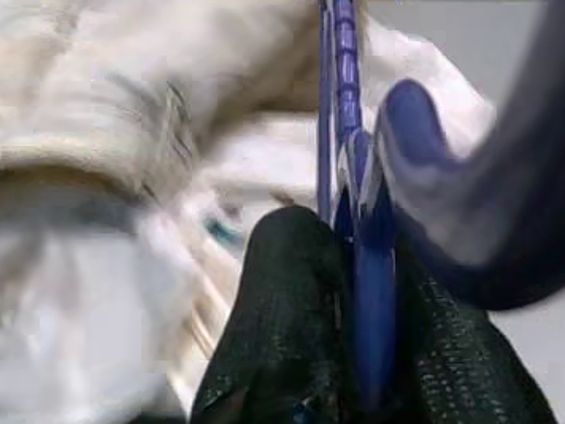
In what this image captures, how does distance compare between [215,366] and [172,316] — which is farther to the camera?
[172,316]

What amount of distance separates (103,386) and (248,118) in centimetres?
18.1

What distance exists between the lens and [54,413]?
256 mm

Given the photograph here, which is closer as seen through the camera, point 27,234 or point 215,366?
point 215,366

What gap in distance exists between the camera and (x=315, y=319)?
66mm

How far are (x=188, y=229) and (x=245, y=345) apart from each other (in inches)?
9.53

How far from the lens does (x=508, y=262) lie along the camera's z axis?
5.6 centimetres

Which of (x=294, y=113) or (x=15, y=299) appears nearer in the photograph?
(x=15, y=299)

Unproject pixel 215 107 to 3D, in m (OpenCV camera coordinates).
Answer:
(-0.035, -0.054, 0.330)

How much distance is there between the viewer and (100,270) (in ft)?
0.964

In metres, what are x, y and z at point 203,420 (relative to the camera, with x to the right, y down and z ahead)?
(-0.007, 0.020, 0.062)

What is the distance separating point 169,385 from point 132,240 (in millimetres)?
72

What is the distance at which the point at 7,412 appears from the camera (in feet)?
0.839

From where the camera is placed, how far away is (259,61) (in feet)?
1.174

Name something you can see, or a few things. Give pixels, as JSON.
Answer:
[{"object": "purple hanger", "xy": [334, 72]}]

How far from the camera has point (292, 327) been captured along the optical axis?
0.212 ft

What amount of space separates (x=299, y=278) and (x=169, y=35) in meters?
0.280

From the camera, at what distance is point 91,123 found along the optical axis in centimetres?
27.2
